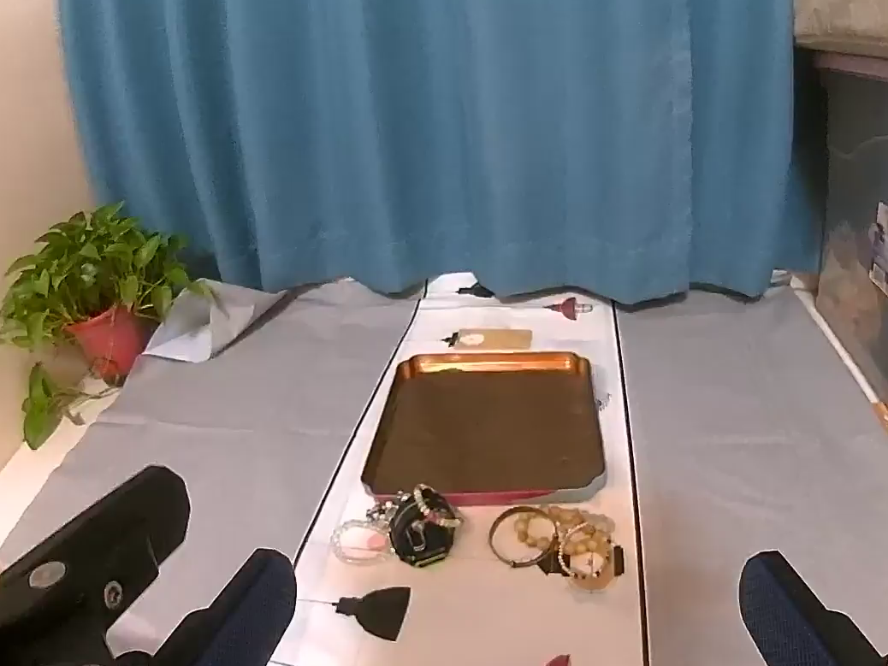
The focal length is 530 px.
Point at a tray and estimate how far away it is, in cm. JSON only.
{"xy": [482, 427], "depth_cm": 62.0}
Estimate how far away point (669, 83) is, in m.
0.60
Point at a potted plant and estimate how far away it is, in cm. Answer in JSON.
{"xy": [97, 284], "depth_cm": 65.1}
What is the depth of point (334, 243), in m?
0.89
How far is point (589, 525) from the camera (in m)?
0.49
